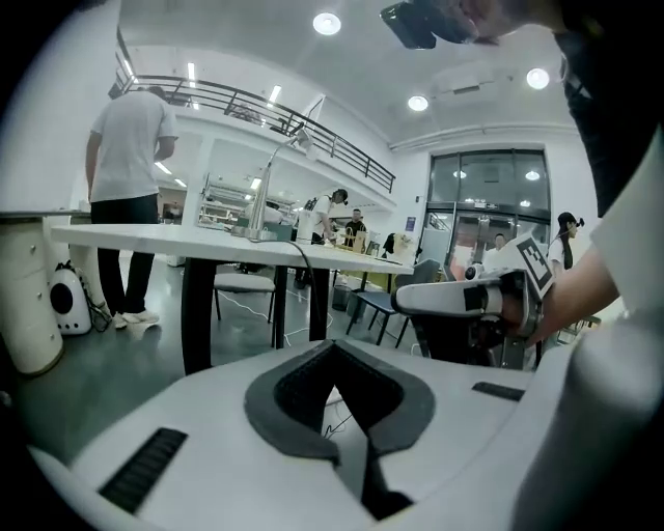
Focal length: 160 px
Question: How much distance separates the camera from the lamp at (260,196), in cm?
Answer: The distance from the camera to the lamp at (260,196) is 45.0 centimeters.

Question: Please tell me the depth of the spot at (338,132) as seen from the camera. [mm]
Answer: Along the camera's viewing axis, the spot at (338,132) is 3492 millimeters out.

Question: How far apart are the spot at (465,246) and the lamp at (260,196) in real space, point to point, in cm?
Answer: Taking depth into account, the spot at (465,246) and the lamp at (260,196) are 479.9 centimeters apart.

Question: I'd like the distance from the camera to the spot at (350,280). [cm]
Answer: The spot at (350,280) has a depth from the camera of 269.3 centimeters.

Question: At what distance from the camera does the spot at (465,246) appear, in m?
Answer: The camera sees the spot at (465,246) at a depth of 3.421 meters.

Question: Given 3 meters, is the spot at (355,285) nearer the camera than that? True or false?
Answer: True

